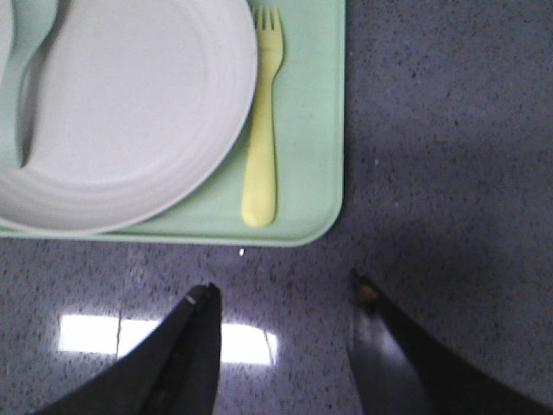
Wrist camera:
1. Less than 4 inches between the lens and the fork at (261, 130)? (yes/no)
no
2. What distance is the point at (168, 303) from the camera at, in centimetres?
It's 27.6 centimetres away.
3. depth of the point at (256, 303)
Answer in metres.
I'd say 0.273 metres.
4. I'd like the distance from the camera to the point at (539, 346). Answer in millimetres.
I'd say 261 millimetres.
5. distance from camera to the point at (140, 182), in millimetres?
That's 286 millimetres.
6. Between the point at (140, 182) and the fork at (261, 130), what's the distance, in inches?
About 3.5 inches.
